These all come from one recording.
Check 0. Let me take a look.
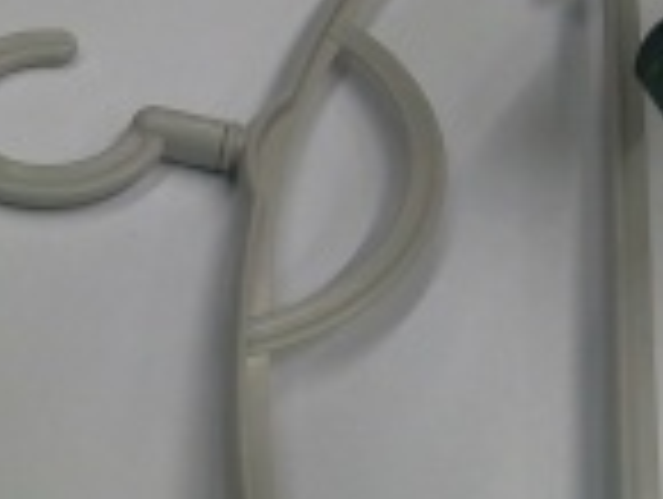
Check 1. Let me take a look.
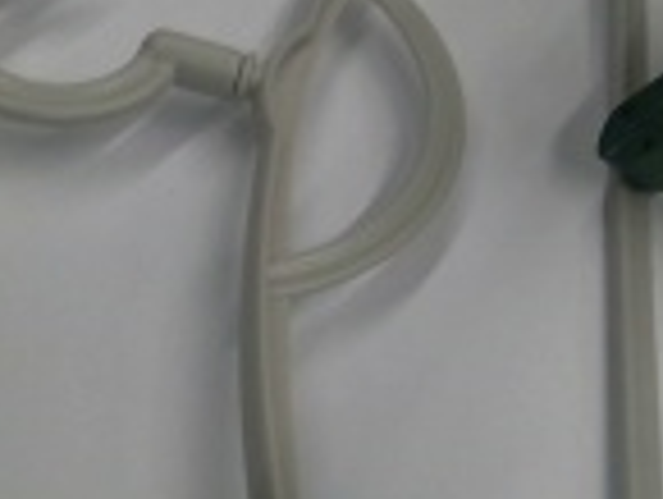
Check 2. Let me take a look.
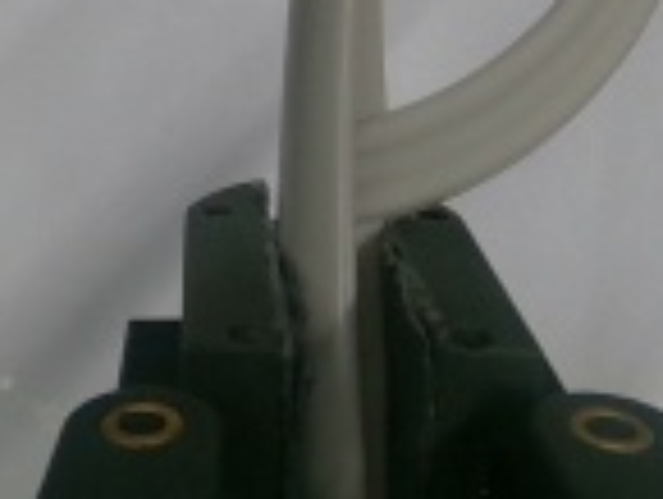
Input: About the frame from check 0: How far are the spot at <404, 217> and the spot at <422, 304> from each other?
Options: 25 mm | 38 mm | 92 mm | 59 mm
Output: 25 mm
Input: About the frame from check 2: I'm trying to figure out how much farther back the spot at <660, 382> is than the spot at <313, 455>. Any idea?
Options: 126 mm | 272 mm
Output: 126 mm
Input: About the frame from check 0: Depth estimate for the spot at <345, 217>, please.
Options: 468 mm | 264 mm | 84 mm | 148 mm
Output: 264 mm
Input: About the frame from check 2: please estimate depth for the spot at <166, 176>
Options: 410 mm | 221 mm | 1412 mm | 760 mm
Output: 221 mm
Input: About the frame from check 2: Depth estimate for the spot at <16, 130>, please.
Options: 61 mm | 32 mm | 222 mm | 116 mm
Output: 222 mm
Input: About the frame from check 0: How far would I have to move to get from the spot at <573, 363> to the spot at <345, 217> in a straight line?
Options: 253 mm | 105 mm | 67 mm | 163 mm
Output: 67 mm
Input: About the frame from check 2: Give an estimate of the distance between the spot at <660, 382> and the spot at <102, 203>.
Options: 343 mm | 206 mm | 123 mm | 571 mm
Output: 123 mm
